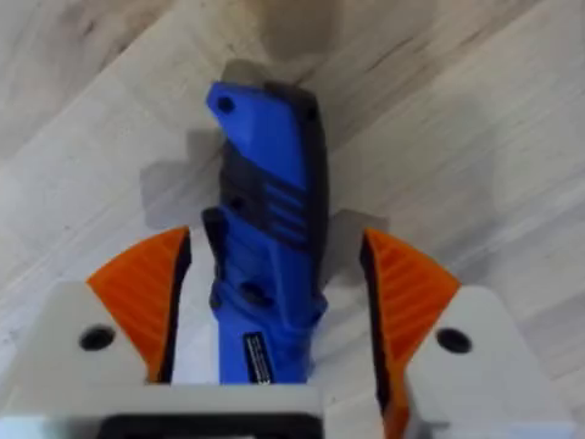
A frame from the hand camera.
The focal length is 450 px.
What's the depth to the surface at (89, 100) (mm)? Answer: 192 mm.
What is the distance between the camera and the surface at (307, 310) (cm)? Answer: 19.1 cm or so.
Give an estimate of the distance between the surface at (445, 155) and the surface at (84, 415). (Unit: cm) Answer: About 17.9 cm, straight-line.
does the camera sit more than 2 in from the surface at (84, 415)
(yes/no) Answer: yes
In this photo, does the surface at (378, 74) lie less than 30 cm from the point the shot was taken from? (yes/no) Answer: yes
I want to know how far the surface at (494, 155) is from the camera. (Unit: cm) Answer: 21.0 cm.
